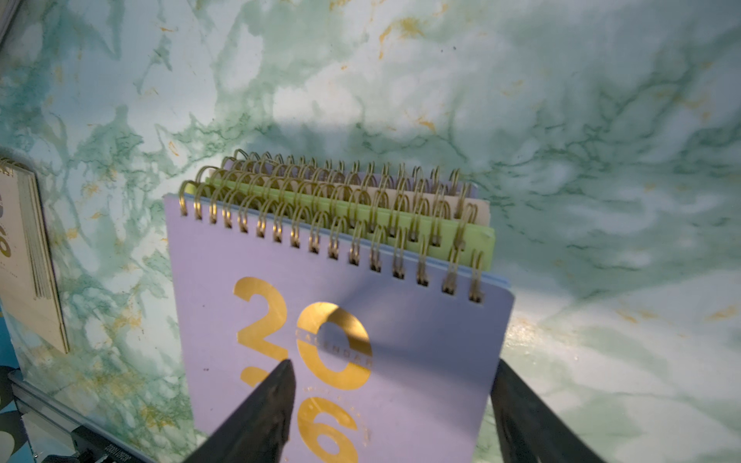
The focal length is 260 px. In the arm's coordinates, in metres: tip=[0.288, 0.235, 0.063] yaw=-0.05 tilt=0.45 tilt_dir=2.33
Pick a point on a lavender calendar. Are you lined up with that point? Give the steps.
Lavender calendar: at (420, 328)
Spot straight below the gripper: (387, 372)
Gap right in the picture ≈ 0.013 m
Gap up in the picture ≈ 0.020 m
Picture right, in the arm's axes = (cos(yaw), sin(yaw)) = (cos(-0.05), sin(-0.05)) = (0.999, -0.050)
Picture up, in the arm's axes = (-sin(yaw), cos(yaw)) = (0.050, 0.999)
Move = gap right × picture right + gap up × picture up = 0.013 × (0.999, -0.050) + 0.020 × (0.050, 0.999) = (0.014, 0.019) m
New position = tip + move = (0.288, 0.235) + (0.014, 0.019) = (0.302, 0.254) m
Distance to move = √(0.014² + 0.019²) = 0.024 m
Lined up (within 0.02 m)? 0.024 ≥ 0.02, so no
